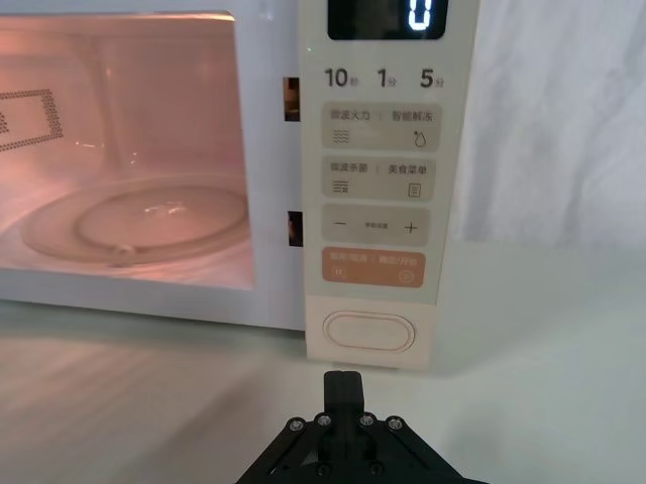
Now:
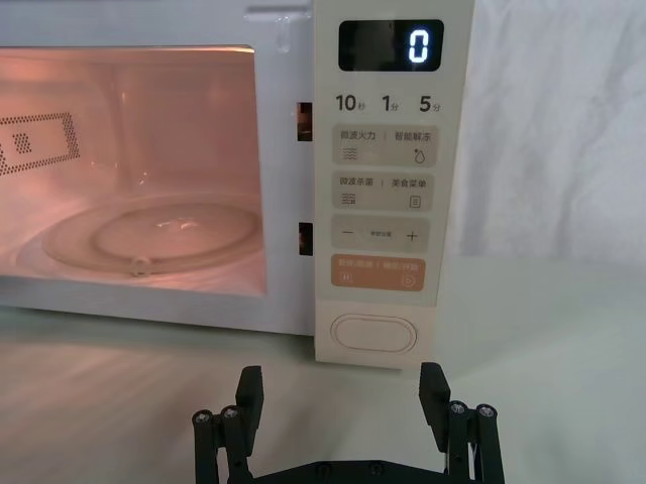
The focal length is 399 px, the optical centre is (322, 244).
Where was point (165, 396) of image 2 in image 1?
[147, 396]
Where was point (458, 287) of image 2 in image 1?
[461, 276]
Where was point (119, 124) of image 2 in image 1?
[105, 102]
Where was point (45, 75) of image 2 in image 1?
[19, 47]
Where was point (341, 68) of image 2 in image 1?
[331, 37]
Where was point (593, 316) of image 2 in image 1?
[603, 307]
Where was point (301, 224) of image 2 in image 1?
[290, 212]
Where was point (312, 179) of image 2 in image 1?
[300, 165]
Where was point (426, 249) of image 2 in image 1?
[426, 242]
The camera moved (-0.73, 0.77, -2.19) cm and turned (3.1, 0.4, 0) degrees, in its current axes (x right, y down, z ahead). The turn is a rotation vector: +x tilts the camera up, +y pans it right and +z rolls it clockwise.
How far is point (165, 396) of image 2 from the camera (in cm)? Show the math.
In image 1: (147, 396)
Lens distortion: small
Corrected for the turn = (147, 396) rotated by (-3.1, -0.4, 0) degrees = (140, 422)
Shift in y = 422 - 396 = 26 px
Pixels from centre = 422 - 244 = 178 px
Depth = (focal length * move down - pixels from centre * move ahead) / shift = (399 * 0.77 - 178 * (-2.19)) / 26 = (307.23 - (-389.82)) / 26 = 697.05 / 26 = 26.8 cm
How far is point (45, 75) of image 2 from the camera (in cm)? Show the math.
In image 1: (19, 47)
Lens distortion: small
Corrected for the turn = (19, 47) rotated by (-3.1, -0.4, 0) degrees = (22, 72)
Shift in x = 22 - 45 = -23 px
Pixels from centre = 22 - 322 = -300 px
Depth = (focal length * move right - pixels from centre * move ahead) / shift = (399 * (-0.73) - (-300) * (-2.19)) / (-23) = (-291.27 - 657) / (-23) = -948.27 / (-23) = 41.2 cm
